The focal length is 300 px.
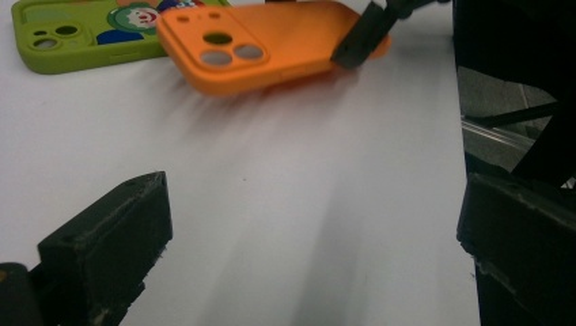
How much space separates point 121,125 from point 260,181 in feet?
0.29

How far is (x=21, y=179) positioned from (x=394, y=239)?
0.19m

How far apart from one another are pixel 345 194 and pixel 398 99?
0.362 ft

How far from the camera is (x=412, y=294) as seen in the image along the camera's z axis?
141 mm

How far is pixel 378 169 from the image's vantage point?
18.6 cm

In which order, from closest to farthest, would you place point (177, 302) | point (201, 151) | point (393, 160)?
point (177, 302) → point (201, 151) → point (393, 160)

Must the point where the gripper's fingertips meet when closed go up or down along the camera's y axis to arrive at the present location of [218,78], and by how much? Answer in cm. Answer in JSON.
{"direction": "up", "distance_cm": 5.1}

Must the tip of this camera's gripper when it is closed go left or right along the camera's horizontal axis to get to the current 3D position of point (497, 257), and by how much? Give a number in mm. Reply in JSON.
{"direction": "right", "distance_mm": 43}

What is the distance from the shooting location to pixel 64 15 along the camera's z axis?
20.6 cm

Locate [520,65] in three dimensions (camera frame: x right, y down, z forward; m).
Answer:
(0.985, -0.411, 1.236)

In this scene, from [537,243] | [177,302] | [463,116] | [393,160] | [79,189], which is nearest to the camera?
[537,243]

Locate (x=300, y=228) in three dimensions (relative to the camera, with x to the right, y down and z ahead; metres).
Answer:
(0.007, 0.034, 0.151)

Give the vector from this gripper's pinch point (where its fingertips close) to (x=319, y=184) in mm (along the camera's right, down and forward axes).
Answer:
(9, 5, 57)

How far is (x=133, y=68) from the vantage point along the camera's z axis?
201 mm

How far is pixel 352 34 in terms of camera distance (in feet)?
0.57

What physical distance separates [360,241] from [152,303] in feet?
0.33

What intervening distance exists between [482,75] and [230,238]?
1929mm

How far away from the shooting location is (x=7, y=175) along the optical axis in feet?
0.46

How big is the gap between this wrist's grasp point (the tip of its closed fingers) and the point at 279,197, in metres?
0.05

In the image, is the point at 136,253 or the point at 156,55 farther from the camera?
the point at 156,55

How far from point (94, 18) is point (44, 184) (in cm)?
13.6

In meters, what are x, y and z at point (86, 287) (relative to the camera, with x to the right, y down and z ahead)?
(-0.038, 0.023, 0.054)

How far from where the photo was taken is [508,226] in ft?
0.23

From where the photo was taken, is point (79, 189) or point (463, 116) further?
point (463, 116)

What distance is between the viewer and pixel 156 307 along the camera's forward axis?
0.388ft

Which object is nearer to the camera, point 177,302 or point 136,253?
point 136,253

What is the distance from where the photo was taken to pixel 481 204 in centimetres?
7.6
